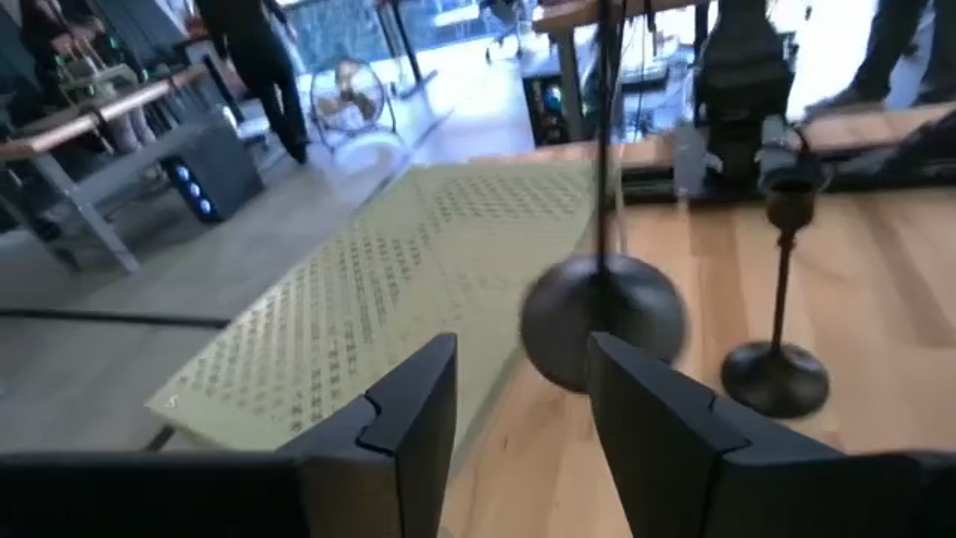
Which side of the black candle stick holder seen at (774,378) do I nudge, right or left, so it ends up closer to the middle of the image? Answer: right
Were the black stem seen at (787,236) dragged directly away from the gripper, would it drift left or right in this view? Answer: right
If I poke the black stem seen at (787,236) on its right side, will it slide toward the centre of the photo? Answer: yes
